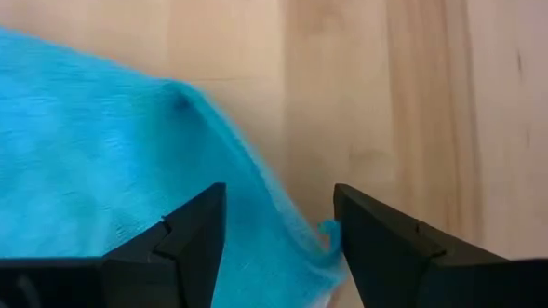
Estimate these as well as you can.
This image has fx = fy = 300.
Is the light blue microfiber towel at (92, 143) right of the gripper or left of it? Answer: Left.
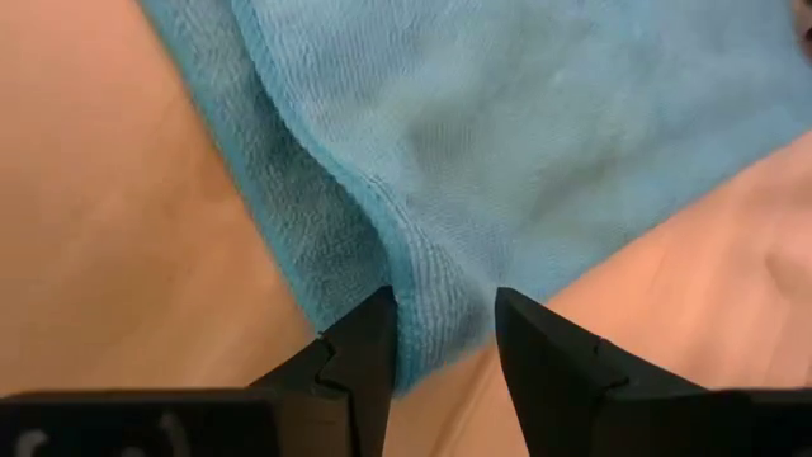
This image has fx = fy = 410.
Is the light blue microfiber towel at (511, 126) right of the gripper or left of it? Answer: Right.
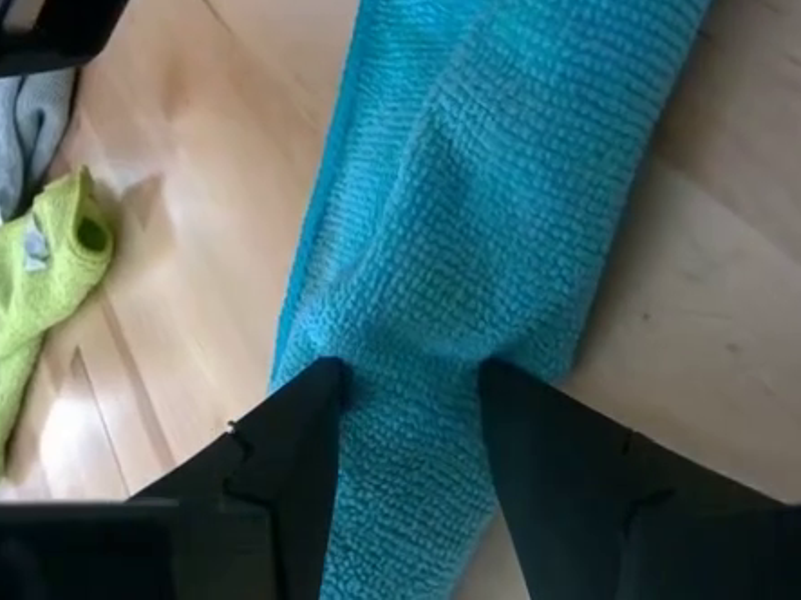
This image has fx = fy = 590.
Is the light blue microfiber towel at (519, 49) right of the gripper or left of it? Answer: Right.
